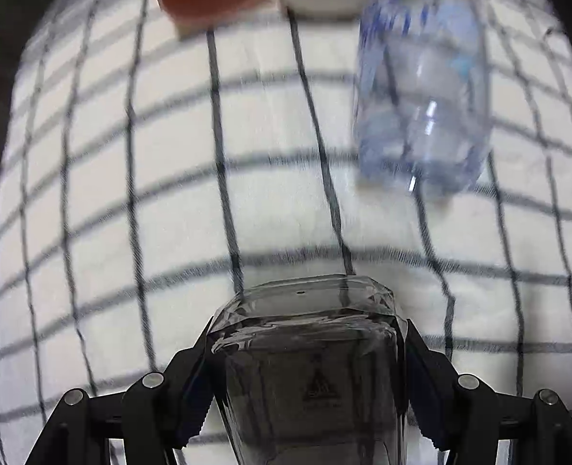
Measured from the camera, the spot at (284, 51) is 0.165 m away.
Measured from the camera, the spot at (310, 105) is 0.161 m away.
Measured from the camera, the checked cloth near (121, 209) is 0.164 m away.
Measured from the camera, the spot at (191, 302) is 0.155 m away.
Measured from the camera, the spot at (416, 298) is 0.146 m away.
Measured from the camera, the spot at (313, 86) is 0.162 m away.
